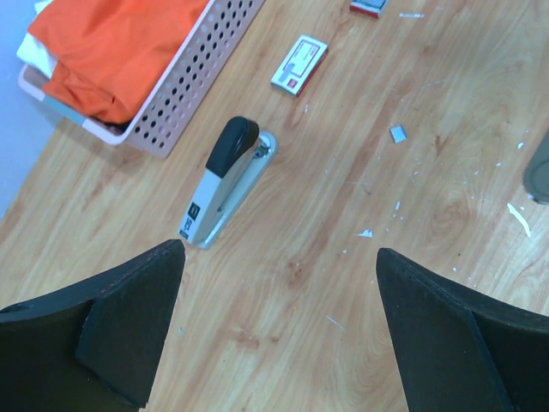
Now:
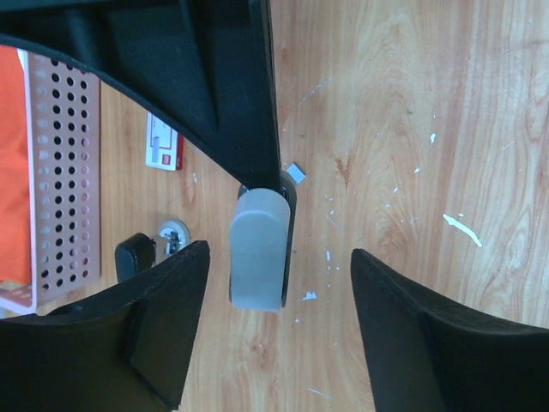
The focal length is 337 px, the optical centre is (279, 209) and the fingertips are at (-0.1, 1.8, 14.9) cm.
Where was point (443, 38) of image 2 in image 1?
out of view
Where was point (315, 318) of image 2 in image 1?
[362, 253]
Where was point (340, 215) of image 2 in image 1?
[421, 177]
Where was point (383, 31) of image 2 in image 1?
[509, 62]
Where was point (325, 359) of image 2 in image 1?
[355, 293]
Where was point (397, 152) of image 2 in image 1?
[488, 146]
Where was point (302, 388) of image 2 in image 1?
[320, 314]
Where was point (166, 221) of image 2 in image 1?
[264, 131]
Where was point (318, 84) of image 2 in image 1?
[444, 79]
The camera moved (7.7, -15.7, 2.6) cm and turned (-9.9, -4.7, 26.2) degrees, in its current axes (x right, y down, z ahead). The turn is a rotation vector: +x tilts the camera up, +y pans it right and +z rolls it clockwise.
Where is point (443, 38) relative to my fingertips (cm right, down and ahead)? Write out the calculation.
Same point in image 1: out of view, so can't triangulate
Depth by eye ≈ 23.7 cm
Right of the camera ≈ 11.7 cm
Down from the camera ≈ -12.2 cm
From the fingertips = (right, down, depth) - fingertips = (11.7, -12.2, 23.7) - (-0.1, 1.8, 14.9) = (11.8, -14.0, 8.8) cm
Between the fingers? no
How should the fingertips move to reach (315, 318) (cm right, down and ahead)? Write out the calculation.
Same point in image 1: (362, 253)
Lens distortion: small
Without the rotation = (362, 253) rotated by (9.9, 4.7, -26.2) degrees = (389, 148)
Shift in y = 148 - 318 = -170 px
Pixels from centre = 148 - 209 = -61 px
Depth = (focal length · move down - pixels from centre · move ahead) / shift = (337 · (-15.7) - (-61) · 2.6) / (-170) = (-5290.9 - (-158.6)) / (-170) = -5132.3 / (-170) = 30.2 cm
Right of the camera = (x - centre x) · depth / focal length = (315 - 279) · 30.2 / 337 = 3.2 cm
Down from the camera = (y - centre y) · depth / focal length = (318 - 209) · 30.2 / 337 = 9.8 cm
From the fingertips = (right, down, depth) - fingertips = (3.2, 9.8, 30.2) - (-0.1, 1.8, 14.9) = (3.3, 8.0, 15.3) cm
Between the fingers? no
